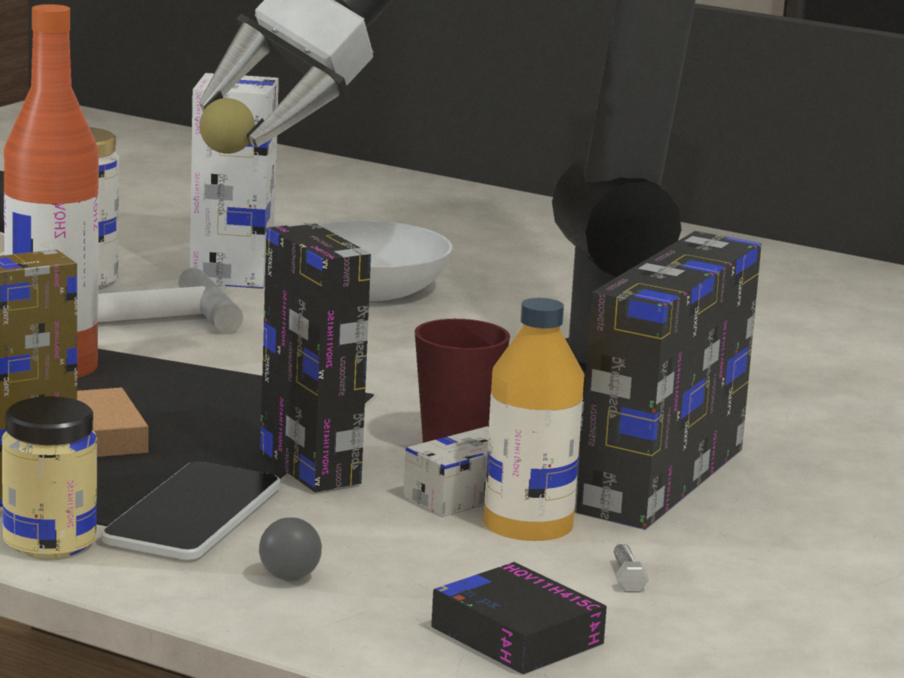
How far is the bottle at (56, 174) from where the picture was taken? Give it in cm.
approx. 197 cm
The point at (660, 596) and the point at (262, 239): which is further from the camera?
the point at (262, 239)
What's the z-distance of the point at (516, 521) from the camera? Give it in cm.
approx. 176 cm
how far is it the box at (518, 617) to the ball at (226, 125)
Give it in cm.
approx. 51 cm
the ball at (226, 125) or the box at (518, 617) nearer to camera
the box
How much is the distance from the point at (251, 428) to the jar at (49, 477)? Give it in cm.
approx. 30 cm
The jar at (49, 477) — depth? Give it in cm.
approx. 166 cm
